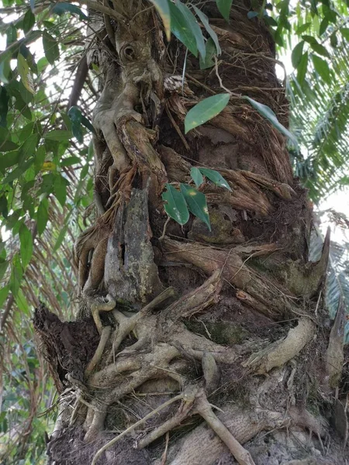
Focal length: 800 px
Operator: How far is the root at column 282, row 348 from where the picture was taken? In meters, please. Answer in JSON.
Robot: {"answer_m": 1.67}
Operator: I'm curious how wide the root at column 282, row 348 is. In meters, please. Answer in JSON.
Robot: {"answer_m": 0.05}
Operator: How far away does the green leaf at column 271, row 118 sit from the point where this was shot? In meters, please. Answer in JSON.
Robot: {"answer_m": 1.39}
Operator: The aerial root at column 135, row 319 — depth? In meters, please. Answer in JSON.
Robot: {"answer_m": 1.71}
Operator: What's the distance between the root at column 282, row 348 and the aerial root at column 135, row 319? In meters, please. Answer in JSON.
Robot: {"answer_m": 0.32}
